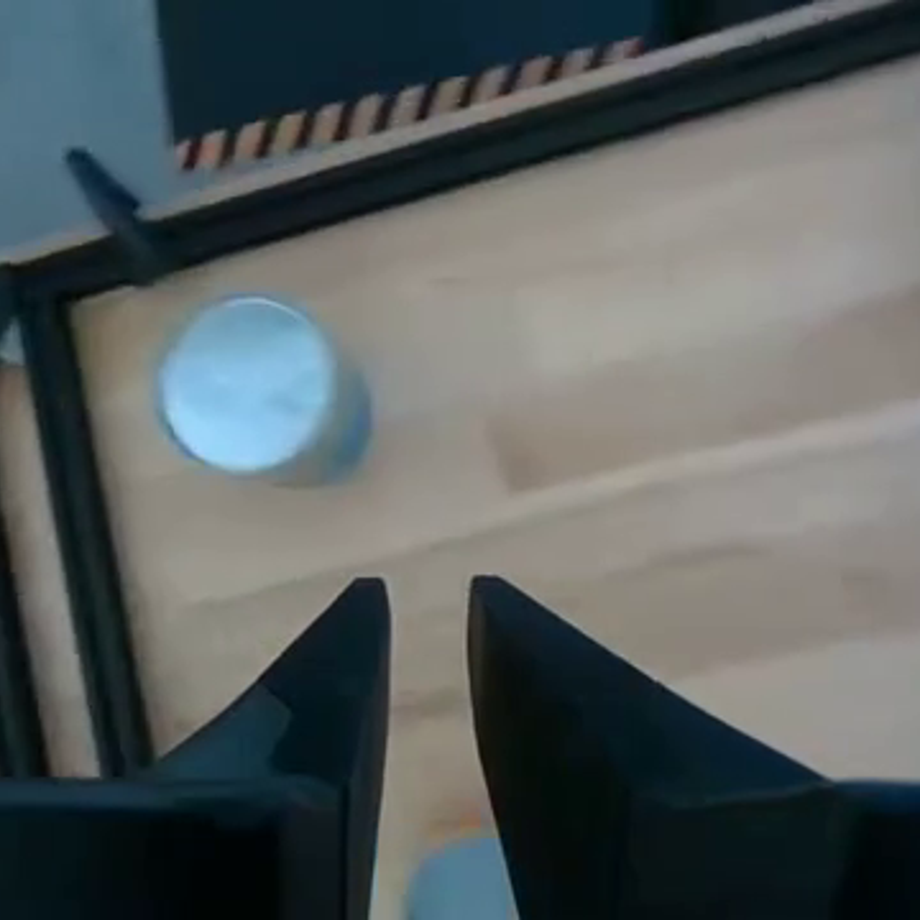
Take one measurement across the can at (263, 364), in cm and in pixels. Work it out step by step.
True size ≈ 6.7 cm
Edges: (263, 295), (263, 479)
Apparent size = 479 - 295 = 184 px
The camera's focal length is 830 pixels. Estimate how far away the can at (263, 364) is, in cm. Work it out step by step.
Distance = focal length * true size / apparent size = 830 * 6.7 / 184 = 30.2 cm
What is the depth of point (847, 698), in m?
0.35
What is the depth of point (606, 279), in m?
0.38
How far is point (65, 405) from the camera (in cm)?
40.4
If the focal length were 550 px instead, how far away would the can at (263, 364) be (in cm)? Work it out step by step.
Distance = focal length * true size / apparent size = 550 * 6.7 / 184 = 20.0 cm
